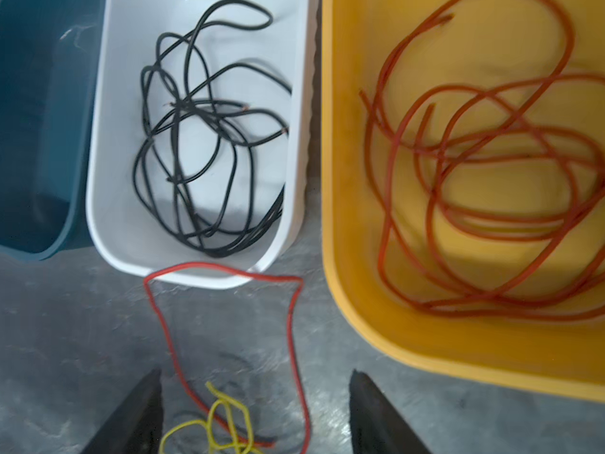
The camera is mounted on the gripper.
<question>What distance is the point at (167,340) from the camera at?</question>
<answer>Around 10.8 inches</answer>
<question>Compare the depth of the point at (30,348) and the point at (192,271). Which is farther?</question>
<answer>The point at (30,348)</answer>
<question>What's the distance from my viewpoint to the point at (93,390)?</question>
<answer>Around 11.7 inches</answer>
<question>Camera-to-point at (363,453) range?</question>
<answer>Around 3.0 inches</answer>
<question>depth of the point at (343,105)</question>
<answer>Around 7.5 inches</answer>
